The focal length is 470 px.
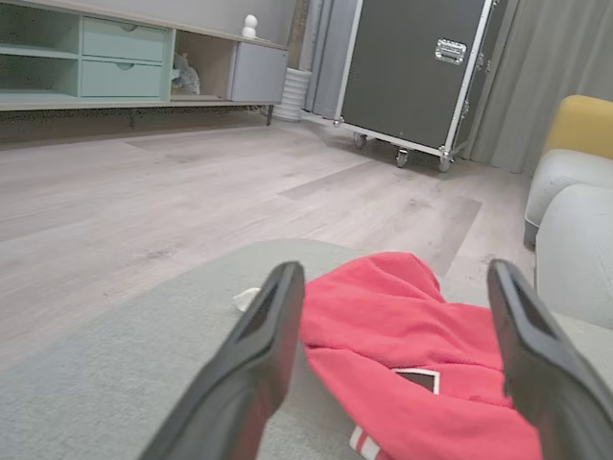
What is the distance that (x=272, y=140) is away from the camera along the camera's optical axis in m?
2.658

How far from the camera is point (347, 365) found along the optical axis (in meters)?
0.246

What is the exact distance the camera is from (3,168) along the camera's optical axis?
155.8 cm

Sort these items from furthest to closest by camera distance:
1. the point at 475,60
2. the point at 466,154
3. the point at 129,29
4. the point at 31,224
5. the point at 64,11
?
the point at 466,154, the point at 475,60, the point at 129,29, the point at 64,11, the point at 31,224

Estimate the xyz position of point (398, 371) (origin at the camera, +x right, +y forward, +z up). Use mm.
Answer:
(51, 255, -79)

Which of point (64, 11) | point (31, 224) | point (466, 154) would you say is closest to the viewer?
point (31, 224)

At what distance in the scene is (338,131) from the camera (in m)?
3.283

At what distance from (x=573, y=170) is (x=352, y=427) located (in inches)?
72.96

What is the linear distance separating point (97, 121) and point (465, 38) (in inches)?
71.69

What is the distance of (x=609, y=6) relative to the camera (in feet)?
9.395

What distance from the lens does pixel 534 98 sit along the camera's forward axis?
319.6cm

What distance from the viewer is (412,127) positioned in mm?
2585

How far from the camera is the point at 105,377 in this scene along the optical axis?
0.935 ft

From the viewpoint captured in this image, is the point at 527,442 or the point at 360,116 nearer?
the point at 527,442

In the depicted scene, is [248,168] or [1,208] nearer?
[1,208]

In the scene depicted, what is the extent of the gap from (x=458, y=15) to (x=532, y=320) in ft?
8.653

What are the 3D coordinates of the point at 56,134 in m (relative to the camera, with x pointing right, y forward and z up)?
(-0.952, 1.997, 0.366)

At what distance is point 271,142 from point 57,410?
2408mm

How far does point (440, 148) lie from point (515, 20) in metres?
1.403

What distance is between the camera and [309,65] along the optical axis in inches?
144.05

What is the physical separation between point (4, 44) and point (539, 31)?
3.066 metres

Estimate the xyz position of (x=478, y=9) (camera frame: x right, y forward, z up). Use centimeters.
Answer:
(87.1, 229.4, 113.3)

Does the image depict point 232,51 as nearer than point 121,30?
No
